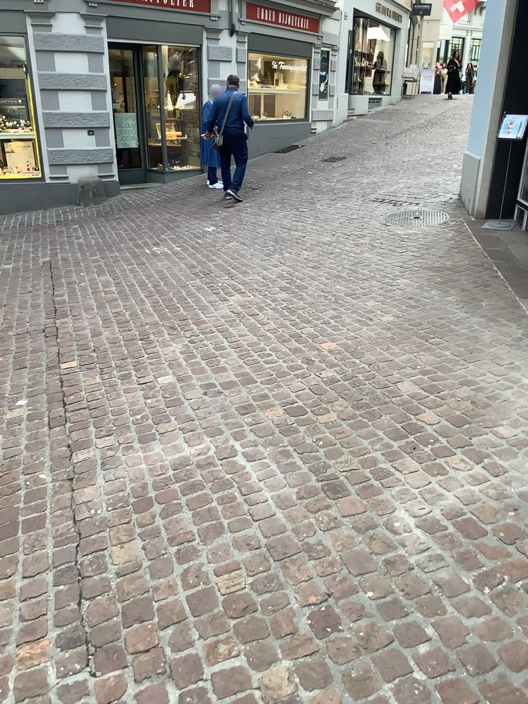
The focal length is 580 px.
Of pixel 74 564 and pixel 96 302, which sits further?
pixel 96 302

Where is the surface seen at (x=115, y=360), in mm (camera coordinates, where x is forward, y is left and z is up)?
(3734, 942, -102)

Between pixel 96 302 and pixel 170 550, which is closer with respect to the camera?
pixel 170 550

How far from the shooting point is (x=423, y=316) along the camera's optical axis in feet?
13.2

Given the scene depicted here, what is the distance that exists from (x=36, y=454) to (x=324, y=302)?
241 centimetres

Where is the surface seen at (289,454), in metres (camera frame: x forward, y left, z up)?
(2.59, -0.11, -0.48)

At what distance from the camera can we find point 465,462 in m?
2.43

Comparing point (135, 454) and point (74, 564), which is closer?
point (74, 564)

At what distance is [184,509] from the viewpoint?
2.28 meters

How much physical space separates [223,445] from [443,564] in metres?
1.12

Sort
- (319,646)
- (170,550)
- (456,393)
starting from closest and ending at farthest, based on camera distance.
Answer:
(319,646) → (170,550) → (456,393)

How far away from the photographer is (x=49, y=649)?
5.73 ft

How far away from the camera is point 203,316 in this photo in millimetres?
4355

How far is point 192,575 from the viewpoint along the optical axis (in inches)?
76.9

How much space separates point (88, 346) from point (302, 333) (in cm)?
147

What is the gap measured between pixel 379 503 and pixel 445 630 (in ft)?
1.94

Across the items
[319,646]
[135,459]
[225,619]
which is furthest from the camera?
[135,459]

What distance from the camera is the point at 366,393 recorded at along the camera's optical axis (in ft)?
10.0

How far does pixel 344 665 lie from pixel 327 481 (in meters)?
0.84

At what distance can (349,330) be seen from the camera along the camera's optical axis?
3.89 meters

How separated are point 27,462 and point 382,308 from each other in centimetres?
260

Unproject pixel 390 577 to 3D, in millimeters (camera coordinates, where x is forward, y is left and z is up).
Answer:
(1875, -409, -748)

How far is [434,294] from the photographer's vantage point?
443 centimetres
